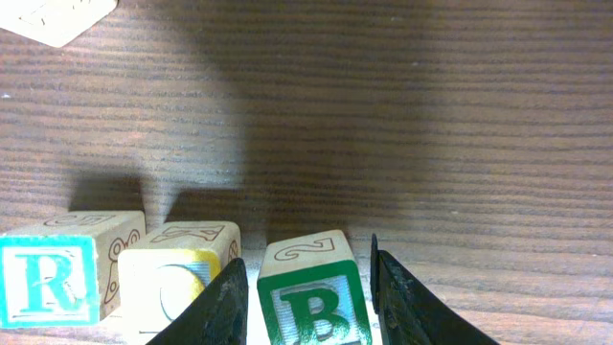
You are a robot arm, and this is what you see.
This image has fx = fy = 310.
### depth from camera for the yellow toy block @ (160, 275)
Approximately 9.0cm.

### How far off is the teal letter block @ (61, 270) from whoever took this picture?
Approximately 8.8cm.

